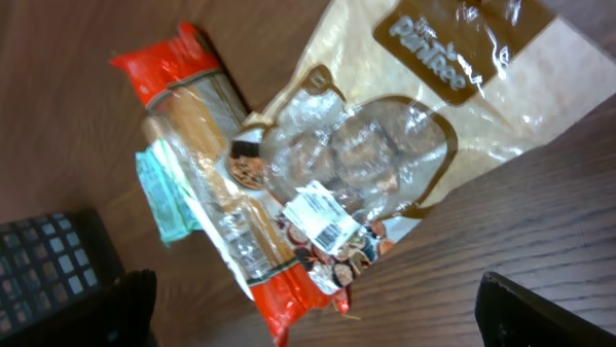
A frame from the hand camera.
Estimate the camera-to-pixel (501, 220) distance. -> Maybe 21.2 centimetres.
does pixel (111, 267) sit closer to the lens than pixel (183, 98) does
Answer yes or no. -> No.
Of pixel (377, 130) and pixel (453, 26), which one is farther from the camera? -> pixel (377, 130)
